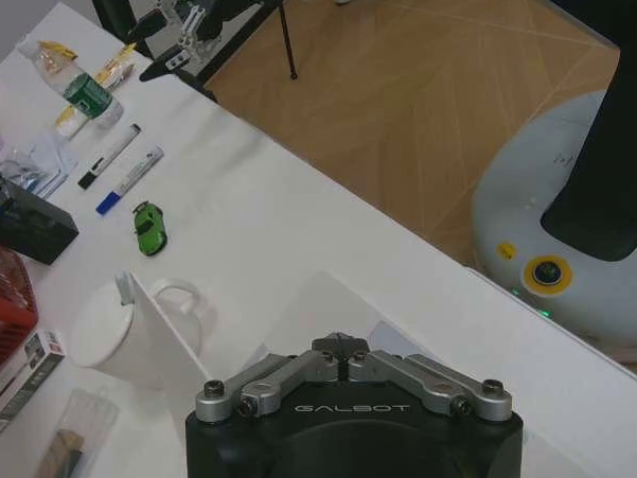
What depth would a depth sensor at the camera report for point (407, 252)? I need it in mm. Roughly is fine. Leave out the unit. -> 386
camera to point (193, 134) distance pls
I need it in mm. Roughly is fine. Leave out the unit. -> 642
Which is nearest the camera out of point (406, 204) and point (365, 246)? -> point (365, 246)
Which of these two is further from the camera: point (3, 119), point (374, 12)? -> point (374, 12)
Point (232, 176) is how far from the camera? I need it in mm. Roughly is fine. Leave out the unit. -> 551
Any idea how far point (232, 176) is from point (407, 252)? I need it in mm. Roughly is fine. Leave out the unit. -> 273
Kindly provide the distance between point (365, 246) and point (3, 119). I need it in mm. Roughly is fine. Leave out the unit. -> 1159
